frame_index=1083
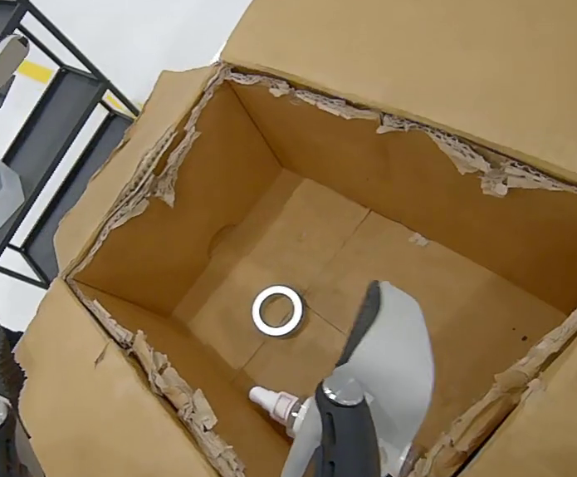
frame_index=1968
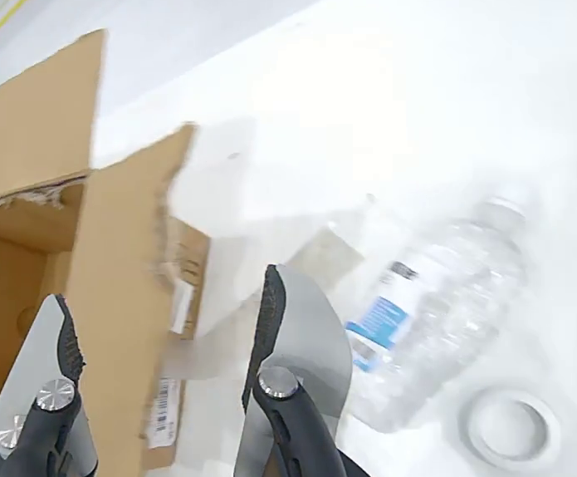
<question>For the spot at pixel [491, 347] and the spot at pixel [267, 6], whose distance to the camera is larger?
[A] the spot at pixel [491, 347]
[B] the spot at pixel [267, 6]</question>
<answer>[B] the spot at pixel [267, 6]</answer>
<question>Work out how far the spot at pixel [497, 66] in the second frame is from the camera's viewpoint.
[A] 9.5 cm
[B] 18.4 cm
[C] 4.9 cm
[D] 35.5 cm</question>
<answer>[D] 35.5 cm</answer>
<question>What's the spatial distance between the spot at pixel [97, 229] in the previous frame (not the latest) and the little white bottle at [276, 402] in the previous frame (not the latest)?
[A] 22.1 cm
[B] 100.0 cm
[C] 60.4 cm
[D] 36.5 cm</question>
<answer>[A] 22.1 cm</answer>
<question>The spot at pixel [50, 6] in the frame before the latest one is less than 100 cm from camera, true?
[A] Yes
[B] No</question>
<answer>[B] No</answer>
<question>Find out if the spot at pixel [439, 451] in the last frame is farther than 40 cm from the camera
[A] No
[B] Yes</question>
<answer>[A] No</answer>
